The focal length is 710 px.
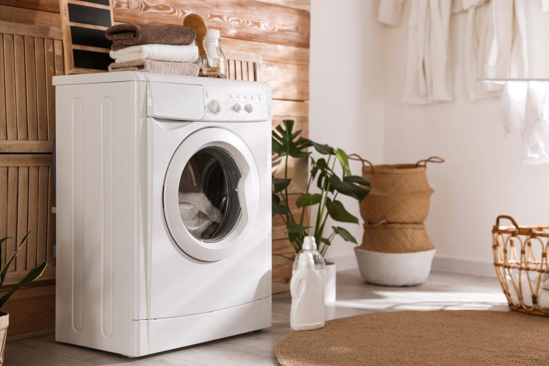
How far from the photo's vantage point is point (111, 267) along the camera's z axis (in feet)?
6.97

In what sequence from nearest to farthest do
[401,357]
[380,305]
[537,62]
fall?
1. [401,357]
2. [380,305]
3. [537,62]

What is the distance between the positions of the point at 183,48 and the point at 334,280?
122 cm

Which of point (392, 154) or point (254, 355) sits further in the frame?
point (392, 154)

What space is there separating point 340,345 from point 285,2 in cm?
170

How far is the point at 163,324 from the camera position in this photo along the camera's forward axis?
2135mm

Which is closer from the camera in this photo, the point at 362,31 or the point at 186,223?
the point at 186,223

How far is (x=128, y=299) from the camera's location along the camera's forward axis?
6.83 ft

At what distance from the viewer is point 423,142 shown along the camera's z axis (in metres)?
3.94

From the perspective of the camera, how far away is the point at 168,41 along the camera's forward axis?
2240 mm

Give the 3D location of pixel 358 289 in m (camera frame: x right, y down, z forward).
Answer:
(0.39, 0.49, 3.27)

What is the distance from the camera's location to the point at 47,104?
236 centimetres

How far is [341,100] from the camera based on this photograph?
3754 mm

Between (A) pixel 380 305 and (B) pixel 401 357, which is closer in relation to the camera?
(B) pixel 401 357

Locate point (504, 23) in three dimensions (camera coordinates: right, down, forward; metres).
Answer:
(1.13, -0.78, 3.49)

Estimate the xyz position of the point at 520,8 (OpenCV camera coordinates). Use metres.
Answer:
(1.19, -0.85, 3.46)

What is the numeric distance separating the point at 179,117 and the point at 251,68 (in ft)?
3.05

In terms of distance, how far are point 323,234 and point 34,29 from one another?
1812mm

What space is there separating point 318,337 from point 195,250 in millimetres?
495

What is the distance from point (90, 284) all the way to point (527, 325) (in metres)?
1.49

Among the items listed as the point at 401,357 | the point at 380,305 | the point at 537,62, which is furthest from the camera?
the point at 537,62

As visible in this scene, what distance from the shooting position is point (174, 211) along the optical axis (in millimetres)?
2117

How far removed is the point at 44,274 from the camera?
2.38 meters
